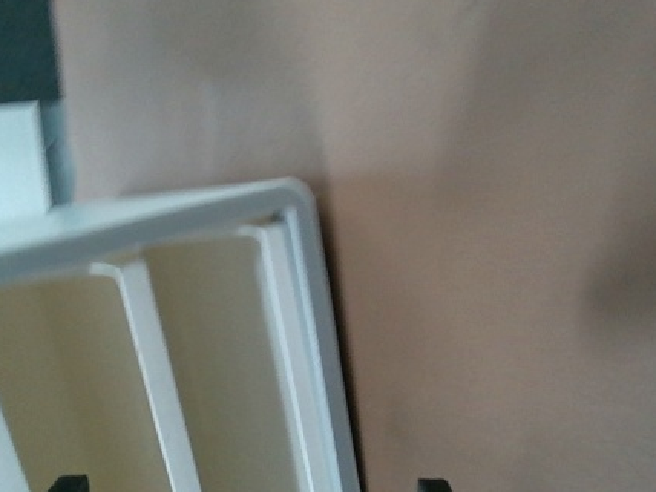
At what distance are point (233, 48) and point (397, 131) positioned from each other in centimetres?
12.9

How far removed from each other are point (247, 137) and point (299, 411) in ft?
0.487

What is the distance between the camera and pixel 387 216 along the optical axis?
24.7 cm

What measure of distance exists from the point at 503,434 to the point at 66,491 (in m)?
0.153

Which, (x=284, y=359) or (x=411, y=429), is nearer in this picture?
(x=411, y=429)

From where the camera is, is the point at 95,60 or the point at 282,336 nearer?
the point at 282,336

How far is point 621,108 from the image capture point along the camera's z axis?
163mm

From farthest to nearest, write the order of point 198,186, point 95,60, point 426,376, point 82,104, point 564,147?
1. point 82,104
2. point 95,60
3. point 198,186
4. point 426,376
5. point 564,147

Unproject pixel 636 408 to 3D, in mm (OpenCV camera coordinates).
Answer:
(89, 47, 174)

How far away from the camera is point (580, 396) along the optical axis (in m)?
0.189

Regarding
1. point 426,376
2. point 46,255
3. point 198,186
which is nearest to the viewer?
point 46,255

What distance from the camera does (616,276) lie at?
0.172 m

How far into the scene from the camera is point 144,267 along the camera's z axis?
236 millimetres

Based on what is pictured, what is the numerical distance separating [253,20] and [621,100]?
19.0 cm

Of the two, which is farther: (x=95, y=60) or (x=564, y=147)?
(x=95, y=60)

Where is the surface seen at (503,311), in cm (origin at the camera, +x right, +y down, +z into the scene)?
(6.0, 2.3, 20.8)

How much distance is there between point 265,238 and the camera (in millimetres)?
269

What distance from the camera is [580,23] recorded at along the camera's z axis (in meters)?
0.168

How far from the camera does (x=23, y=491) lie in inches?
8.34

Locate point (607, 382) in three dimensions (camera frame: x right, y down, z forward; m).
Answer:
(0.084, 0.041, 0.181)

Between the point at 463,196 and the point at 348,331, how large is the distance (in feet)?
0.338

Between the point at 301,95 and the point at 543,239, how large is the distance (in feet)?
0.446

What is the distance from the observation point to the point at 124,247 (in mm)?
223
